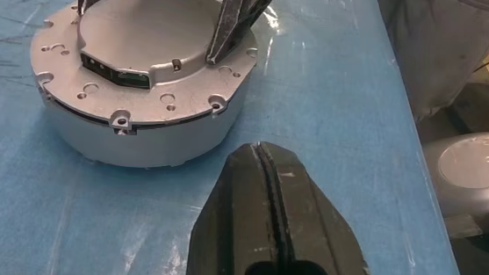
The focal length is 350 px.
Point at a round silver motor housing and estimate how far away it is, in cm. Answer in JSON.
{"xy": [133, 95], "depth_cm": 12.6}
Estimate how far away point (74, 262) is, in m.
0.121
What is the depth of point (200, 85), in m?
0.132
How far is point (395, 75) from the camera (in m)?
0.213
